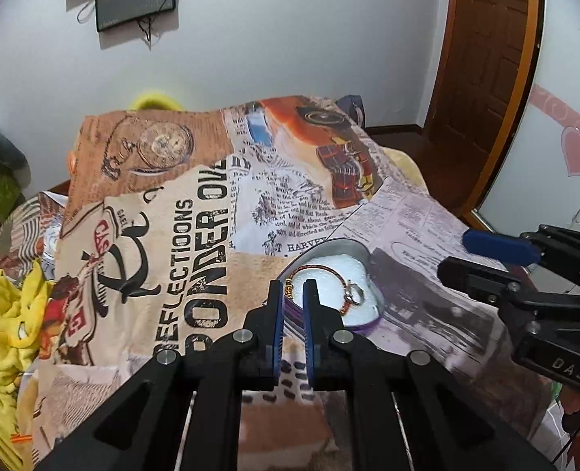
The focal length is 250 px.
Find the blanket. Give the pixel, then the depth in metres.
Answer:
(181, 223), 0.285 metres

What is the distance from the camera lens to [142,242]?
250mm

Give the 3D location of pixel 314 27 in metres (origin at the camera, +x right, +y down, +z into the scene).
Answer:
(0.133, -1.160, 1.033)

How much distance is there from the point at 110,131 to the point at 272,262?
0.497m

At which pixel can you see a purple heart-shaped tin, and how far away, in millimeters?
(373,315), 192 millimeters

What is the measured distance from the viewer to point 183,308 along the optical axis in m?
0.203

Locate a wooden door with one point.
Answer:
(485,65)

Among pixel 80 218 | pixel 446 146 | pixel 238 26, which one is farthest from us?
pixel 446 146

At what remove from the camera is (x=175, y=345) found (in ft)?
0.597

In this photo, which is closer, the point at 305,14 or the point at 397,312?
the point at 397,312

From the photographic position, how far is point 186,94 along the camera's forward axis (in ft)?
3.507

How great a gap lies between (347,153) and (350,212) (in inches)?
7.89

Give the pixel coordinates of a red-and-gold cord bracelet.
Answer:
[319, 270]

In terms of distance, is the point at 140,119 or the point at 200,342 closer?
the point at 200,342

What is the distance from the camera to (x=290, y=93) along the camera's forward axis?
1309 millimetres

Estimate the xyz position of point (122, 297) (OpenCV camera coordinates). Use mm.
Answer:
(-166, 63, 202)

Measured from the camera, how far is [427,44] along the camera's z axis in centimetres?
129.5

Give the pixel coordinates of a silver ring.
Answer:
[355, 293]

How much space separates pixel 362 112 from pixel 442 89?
0.938m

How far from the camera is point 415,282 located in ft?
0.797

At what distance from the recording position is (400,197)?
13.62 inches

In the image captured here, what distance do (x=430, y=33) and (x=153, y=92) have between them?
2.003m
